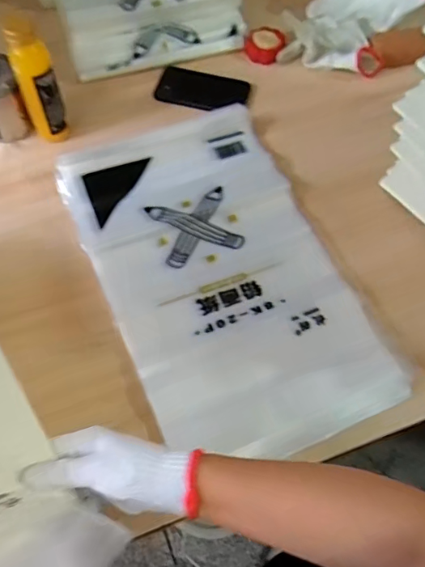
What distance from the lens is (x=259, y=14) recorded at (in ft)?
2.963

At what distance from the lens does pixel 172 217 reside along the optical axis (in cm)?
67.0

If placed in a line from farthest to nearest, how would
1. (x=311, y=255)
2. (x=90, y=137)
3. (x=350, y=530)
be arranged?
(x=90, y=137) → (x=311, y=255) → (x=350, y=530)

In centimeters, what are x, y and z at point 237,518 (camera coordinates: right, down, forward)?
(2.0, 18.9, 38.0)

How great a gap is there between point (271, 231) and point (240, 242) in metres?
0.046

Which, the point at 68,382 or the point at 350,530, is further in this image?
the point at 68,382

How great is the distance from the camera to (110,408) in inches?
21.59

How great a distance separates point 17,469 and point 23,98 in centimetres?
52.1

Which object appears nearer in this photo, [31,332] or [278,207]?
[31,332]

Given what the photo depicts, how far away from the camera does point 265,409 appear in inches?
22.75

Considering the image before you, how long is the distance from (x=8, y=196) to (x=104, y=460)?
0.489 metres

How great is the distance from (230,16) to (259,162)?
27.0cm

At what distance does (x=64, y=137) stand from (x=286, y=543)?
63.4 cm

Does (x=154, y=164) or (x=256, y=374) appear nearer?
(x=256, y=374)

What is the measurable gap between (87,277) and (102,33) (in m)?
0.428

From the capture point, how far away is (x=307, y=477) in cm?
37.5

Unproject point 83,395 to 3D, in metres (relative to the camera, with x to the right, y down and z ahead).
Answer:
(-0.149, 0.130, 0.549)

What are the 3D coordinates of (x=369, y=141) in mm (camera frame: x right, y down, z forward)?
(231, -208, 746)

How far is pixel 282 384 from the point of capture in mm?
586

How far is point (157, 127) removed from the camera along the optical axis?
746 millimetres

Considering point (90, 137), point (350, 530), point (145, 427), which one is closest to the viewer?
point (350, 530)

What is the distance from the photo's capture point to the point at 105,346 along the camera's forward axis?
22.52 inches

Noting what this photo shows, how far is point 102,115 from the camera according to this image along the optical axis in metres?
0.767
